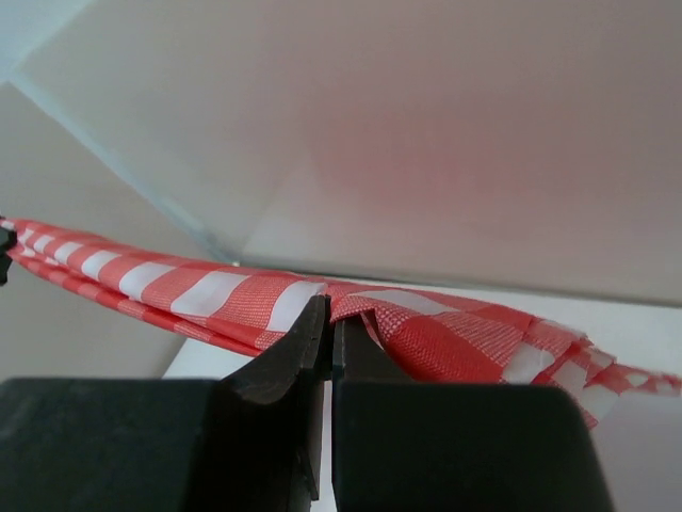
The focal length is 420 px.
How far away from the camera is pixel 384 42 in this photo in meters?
0.363

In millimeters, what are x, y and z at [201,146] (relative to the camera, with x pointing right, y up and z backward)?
(-224, 160, -629)

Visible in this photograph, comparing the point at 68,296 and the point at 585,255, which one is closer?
the point at 585,255

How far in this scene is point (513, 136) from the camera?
0.392m

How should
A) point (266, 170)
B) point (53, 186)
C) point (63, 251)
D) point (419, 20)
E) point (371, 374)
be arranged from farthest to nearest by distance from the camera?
point (53, 186)
point (266, 170)
point (419, 20)
point (63, 251)
point (371, 374)

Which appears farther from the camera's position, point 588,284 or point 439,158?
point 588,284

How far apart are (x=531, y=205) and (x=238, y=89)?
1.183ft

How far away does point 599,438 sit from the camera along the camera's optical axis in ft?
1.471

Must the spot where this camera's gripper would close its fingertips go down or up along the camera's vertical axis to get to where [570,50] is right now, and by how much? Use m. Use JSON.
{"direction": "up", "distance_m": 0.169}

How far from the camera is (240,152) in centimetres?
60.2

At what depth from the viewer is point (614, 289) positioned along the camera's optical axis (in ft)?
1.724

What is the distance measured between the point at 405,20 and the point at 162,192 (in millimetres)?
659

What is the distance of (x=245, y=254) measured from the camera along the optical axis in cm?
94.8

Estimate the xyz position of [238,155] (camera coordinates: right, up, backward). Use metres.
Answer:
(-0.164, 0.142, -0.609)

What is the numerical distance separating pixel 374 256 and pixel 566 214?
1.063 feet

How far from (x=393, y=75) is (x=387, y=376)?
363 mm

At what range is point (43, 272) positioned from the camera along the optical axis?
0.329 meters

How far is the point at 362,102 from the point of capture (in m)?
0.432

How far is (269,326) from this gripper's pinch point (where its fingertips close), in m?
0.027

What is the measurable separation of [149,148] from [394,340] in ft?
2.357

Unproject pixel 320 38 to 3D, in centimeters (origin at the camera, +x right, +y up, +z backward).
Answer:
(-2.8, 19.8, -38.6)

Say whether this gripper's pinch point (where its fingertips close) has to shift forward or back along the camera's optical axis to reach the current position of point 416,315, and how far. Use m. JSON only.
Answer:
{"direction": "back", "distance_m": 0.034}

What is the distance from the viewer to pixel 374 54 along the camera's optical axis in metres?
0.377

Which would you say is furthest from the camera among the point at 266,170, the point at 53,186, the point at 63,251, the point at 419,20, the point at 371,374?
the point at 53,186

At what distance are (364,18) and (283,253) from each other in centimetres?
55.9

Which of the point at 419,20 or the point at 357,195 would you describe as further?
the point at 357,195

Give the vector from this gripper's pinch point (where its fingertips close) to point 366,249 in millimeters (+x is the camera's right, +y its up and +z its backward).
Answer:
(31, 25, -545)
